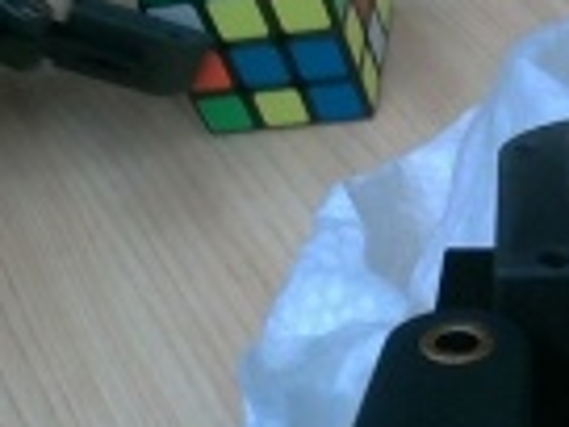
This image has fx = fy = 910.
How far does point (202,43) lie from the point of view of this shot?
Close to 27.1 centimeters.
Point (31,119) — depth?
About 35.1 centimeters.
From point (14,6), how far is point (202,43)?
Roughly 4.8 centimeters in a straight line.
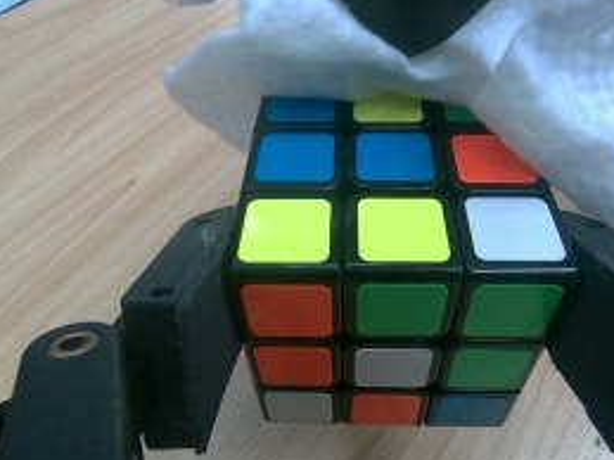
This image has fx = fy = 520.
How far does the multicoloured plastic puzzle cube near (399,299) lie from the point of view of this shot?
Close to 7.5 centimeters.
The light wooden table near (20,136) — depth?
About 27.1 centimeters.
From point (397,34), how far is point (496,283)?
Roughly 4.4 centimeters in a straight line.
